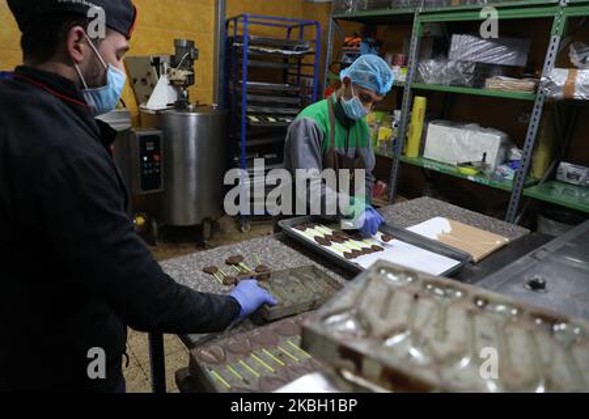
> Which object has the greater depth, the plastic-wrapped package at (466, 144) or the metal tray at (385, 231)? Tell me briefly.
The plastic-wrapped package is further away.
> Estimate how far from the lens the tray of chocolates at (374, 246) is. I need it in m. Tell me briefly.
1.49 m from the camera.
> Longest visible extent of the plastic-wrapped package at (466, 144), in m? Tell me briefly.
That's around 0.39 m.
